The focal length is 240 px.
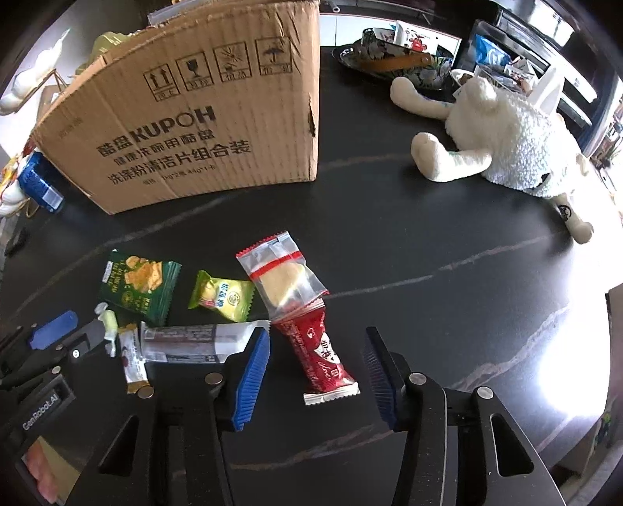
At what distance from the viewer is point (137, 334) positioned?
15.0 cm

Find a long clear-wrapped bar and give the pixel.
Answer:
[187, 343]

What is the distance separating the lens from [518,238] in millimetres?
187

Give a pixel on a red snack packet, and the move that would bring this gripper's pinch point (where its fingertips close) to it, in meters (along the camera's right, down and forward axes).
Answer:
[323, 358], offset (0.004, 0.018, 0.007)

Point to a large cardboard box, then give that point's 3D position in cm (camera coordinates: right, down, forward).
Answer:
(203,129), at (-7.3, -9.0, 12.4)

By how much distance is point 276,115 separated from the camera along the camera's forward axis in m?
0.125

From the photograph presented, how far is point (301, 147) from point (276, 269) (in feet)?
0.292

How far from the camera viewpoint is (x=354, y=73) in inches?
10.98

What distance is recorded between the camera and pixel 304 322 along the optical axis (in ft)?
0.485

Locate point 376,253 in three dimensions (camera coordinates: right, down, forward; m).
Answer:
(0.046, -0.011, 0.179)

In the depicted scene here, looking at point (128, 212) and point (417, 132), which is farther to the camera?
point (417, 132)

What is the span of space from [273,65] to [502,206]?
0.256 meters

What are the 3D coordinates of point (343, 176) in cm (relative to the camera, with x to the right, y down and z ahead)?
(2.5, -8.2, 20.4)

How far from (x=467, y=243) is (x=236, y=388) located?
0.207 meters

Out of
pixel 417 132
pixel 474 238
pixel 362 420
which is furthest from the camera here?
pixel 417 132

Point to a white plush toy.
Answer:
[506,148]

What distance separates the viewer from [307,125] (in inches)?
5.37

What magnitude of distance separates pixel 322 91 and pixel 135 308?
0.326 meters

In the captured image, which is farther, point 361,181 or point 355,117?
point 355,117

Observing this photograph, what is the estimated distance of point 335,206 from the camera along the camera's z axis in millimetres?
193

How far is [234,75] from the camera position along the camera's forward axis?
9.1cm
